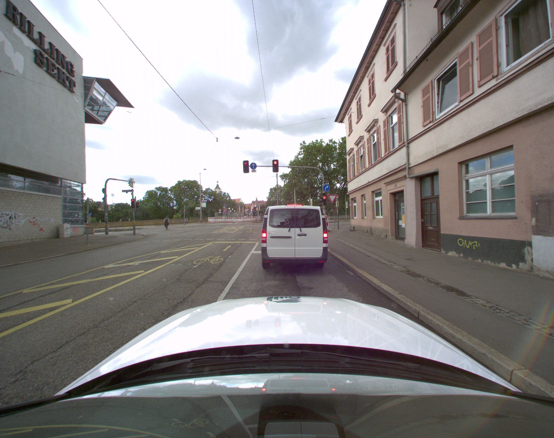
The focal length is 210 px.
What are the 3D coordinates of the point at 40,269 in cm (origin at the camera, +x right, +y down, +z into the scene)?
(-785, 167, 677)

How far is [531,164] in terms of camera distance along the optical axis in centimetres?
484

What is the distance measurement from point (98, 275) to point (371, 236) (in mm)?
13245

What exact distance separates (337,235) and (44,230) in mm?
21460

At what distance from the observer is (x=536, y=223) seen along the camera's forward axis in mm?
4782

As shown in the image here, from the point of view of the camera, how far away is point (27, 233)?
14029 mm

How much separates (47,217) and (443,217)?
974 inches

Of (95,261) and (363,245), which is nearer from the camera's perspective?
(95,261)

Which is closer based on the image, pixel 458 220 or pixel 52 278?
pixel 52 278

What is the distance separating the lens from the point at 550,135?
449 cm

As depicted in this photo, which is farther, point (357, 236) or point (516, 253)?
point (357, 236)

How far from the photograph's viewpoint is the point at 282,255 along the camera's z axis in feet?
18.2

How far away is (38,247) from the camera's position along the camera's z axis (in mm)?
11969

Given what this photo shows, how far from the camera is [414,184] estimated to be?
29.6 ft

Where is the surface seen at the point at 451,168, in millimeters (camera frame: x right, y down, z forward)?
(5836, -1672, 7081)

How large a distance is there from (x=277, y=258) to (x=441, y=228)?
639 cm

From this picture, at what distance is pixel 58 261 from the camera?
8.07m

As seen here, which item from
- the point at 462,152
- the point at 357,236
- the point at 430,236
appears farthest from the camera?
the point at 357,236

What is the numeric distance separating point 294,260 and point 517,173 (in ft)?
19.5

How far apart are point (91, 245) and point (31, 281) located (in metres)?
9.11

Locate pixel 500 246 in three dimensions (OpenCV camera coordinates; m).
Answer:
(5.86, 0.74, 5.54)

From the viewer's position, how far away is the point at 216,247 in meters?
10.2

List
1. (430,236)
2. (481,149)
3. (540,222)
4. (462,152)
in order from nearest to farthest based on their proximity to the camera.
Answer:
1. (540,222)
2. (481,149)
3. (462,152)
4. (430,236)
